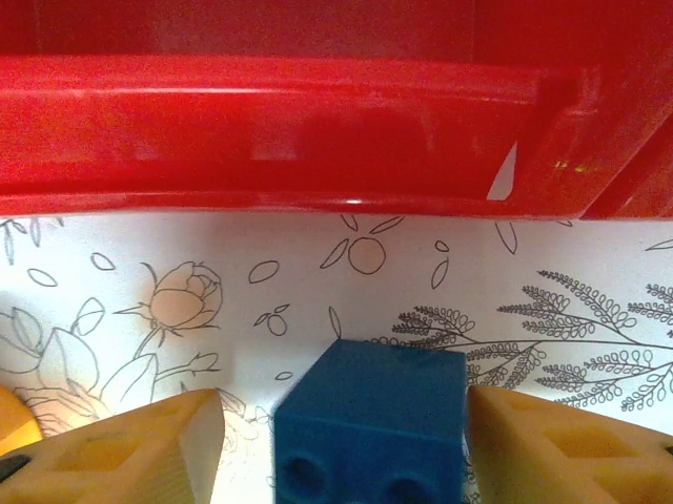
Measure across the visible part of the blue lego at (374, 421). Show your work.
True span ≈ 3.4 cm
Edges: (273, 421), (466, 421)
Span in pixels = 466 − 273 = 193 px
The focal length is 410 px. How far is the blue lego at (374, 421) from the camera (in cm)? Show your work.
Distance = focal length × true span / span in pixels = 410 × 3.4 / 193 = 7.2 cm
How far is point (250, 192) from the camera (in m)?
0.07
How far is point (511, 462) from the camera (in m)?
0.07
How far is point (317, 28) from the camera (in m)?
0.09
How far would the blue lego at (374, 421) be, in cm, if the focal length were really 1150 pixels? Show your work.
Distance = focal length × true span / span in pixels = 1150 × 3.4 / 193 = 20.3 cm
